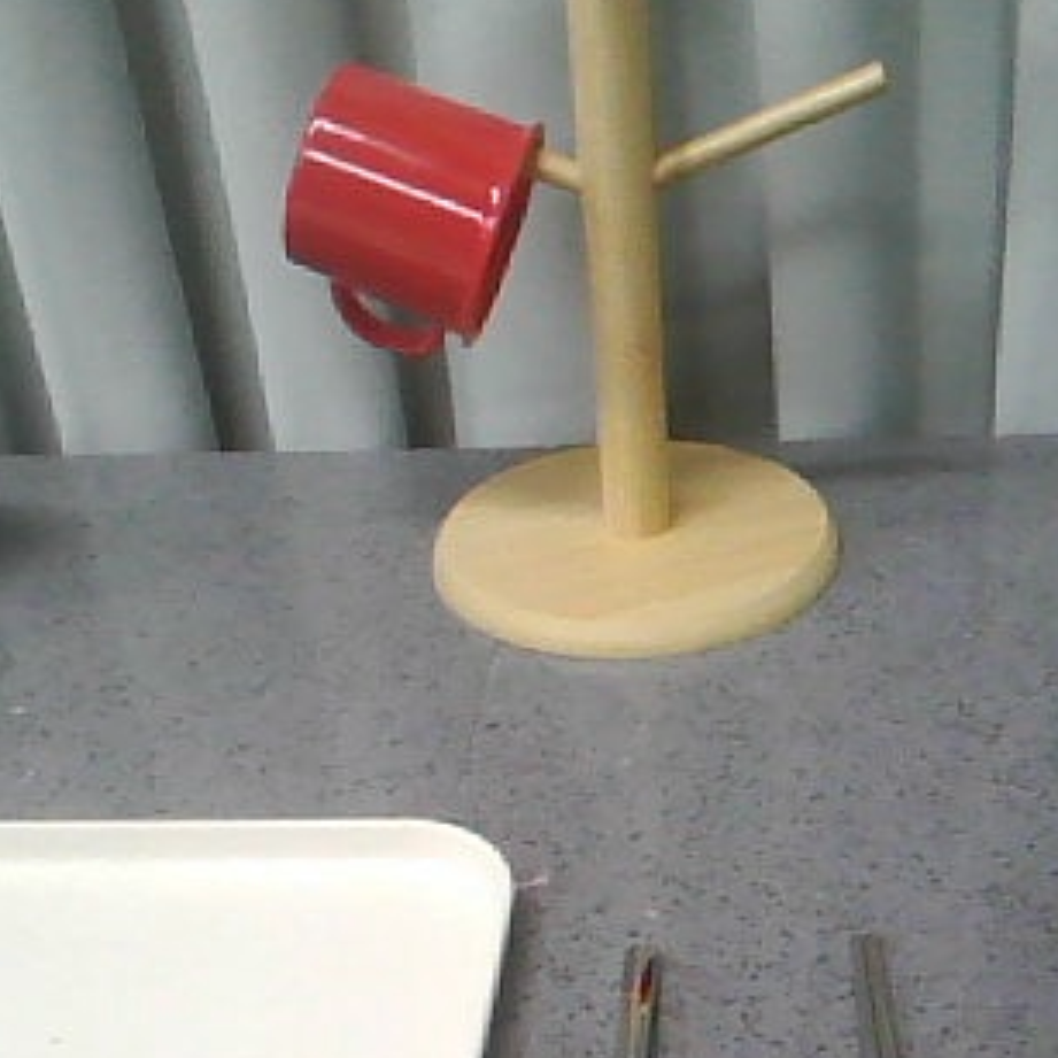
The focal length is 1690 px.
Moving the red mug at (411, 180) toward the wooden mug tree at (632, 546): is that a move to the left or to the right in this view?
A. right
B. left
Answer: A
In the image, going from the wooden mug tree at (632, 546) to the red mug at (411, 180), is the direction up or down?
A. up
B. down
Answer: A
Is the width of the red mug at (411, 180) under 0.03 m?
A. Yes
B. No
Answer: B
